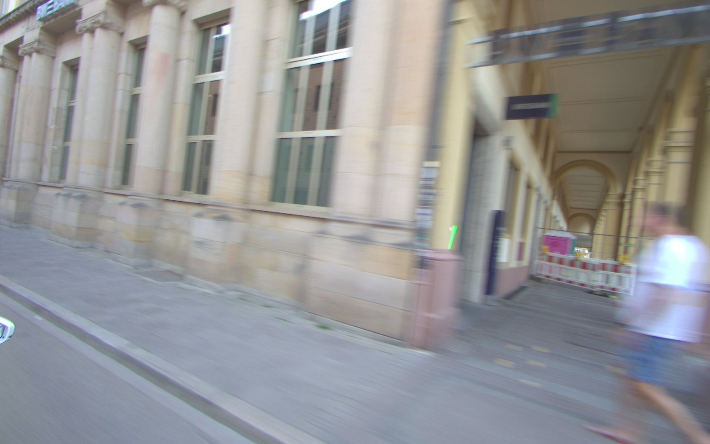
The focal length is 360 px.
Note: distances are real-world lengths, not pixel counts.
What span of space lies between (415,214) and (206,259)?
394 centimetres

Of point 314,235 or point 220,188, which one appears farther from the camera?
point 220,188

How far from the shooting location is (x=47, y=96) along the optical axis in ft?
38.8

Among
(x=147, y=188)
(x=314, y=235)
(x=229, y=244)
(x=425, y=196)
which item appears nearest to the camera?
(x=425, y=196)

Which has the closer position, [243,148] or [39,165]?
[243,148]

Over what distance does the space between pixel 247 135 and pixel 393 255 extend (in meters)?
3.73

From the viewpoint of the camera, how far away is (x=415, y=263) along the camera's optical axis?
4.44 meters

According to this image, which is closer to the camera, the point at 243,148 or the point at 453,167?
the point at 453,167

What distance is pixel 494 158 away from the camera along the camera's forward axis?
7.54 meters

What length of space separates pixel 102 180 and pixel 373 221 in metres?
8.58

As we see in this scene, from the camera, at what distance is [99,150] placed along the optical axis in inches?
379

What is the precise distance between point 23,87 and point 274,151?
46.4ft

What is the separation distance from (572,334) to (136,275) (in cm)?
800

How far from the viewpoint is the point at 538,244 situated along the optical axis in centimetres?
1633

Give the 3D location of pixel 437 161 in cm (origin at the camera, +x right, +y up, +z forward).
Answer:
(101, 84, 456)

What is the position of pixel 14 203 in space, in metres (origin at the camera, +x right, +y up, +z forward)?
(-11.07, 0.89, 11.82)

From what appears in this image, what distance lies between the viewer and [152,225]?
8.09 metres

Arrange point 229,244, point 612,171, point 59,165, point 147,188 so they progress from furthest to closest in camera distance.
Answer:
1. point 612,171
2. point 59,165
3. point 147,188
4. point 229,244

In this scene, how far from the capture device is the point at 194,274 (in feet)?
21.8

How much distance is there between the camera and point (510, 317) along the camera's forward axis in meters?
6.83

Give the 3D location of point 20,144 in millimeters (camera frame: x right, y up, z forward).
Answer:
(-11351, 2834, 12326)

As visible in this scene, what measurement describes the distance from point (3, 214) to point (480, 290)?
15.3 metres

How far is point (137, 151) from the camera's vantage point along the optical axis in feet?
26.6
